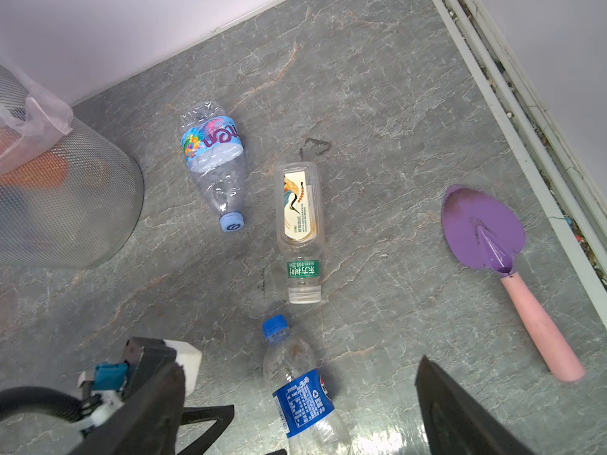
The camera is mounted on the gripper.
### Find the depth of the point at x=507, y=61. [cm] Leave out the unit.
37.5

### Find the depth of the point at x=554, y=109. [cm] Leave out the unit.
33.3

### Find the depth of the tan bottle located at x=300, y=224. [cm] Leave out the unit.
32.7

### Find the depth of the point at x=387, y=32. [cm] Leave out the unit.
42.7

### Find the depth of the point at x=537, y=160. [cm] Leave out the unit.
34.0

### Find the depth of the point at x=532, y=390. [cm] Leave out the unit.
28.3

